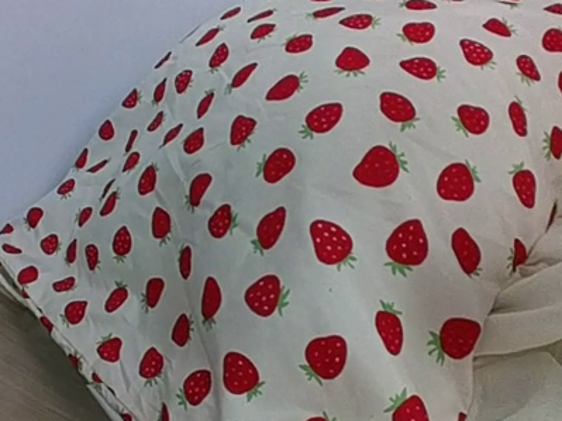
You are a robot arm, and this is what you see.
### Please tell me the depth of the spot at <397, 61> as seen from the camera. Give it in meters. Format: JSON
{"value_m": 0.213}

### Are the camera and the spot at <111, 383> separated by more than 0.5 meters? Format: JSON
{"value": false}

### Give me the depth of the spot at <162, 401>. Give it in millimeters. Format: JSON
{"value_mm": 206}

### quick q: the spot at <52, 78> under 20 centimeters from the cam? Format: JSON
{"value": false}

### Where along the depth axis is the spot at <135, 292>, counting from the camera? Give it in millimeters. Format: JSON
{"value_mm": 253}

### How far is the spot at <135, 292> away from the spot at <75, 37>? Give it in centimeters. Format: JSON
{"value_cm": 33.0}

